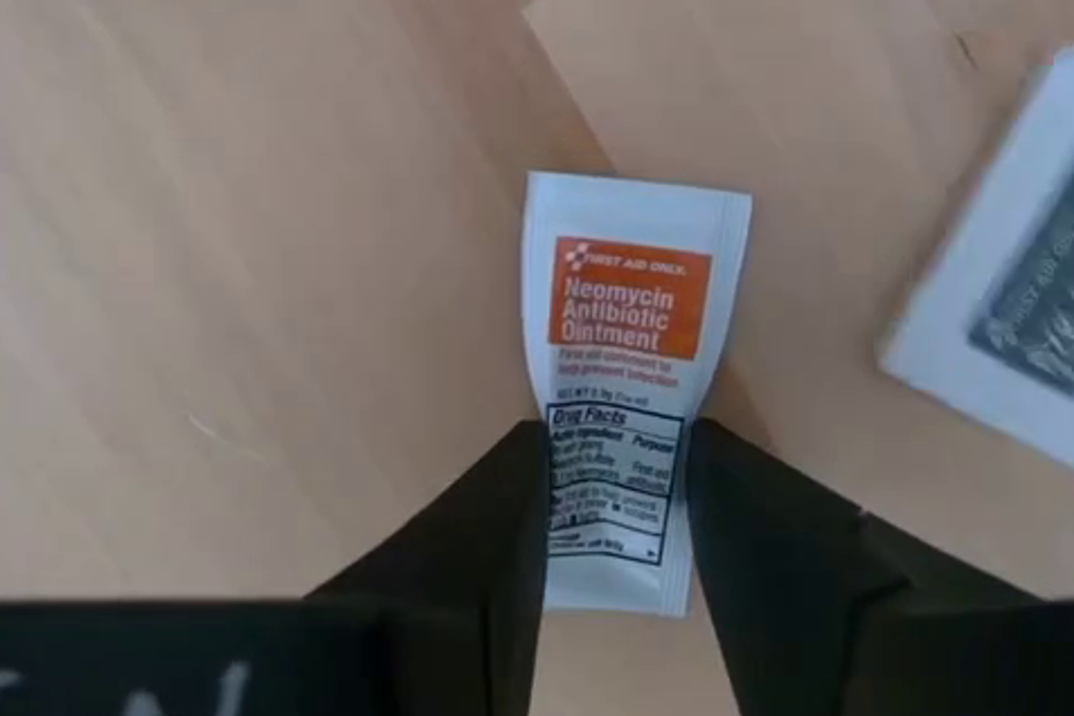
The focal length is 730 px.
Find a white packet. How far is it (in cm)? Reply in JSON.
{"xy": [631, 244], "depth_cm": 9.8}
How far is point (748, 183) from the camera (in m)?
0.10
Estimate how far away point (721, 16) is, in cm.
9.6
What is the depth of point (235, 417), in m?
0.11
